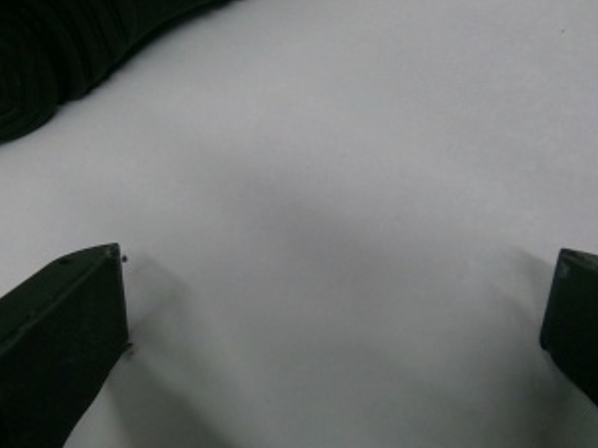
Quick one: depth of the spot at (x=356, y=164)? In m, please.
0.123

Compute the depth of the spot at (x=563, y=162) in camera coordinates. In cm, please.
12.2

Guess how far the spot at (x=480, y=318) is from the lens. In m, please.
0.102

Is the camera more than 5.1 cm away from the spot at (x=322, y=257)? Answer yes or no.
yes

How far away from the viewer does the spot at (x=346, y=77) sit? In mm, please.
138

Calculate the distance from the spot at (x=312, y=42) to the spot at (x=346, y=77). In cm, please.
1.9

